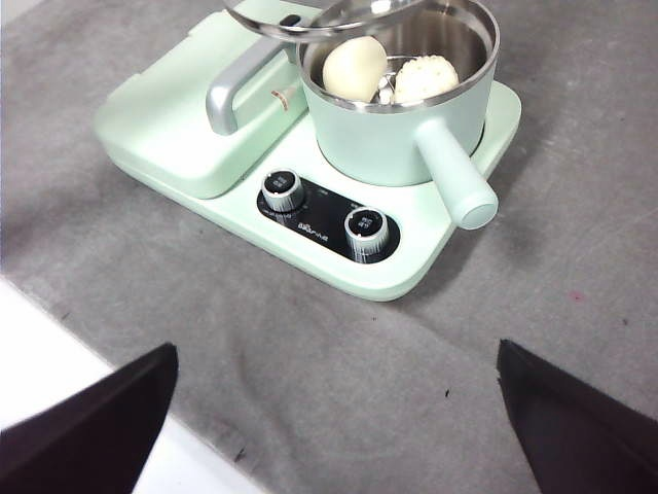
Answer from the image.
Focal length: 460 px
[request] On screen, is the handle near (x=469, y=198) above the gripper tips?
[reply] yes
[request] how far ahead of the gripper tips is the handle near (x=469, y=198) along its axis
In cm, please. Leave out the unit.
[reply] 18.0
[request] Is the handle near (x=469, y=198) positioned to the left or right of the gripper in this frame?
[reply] right
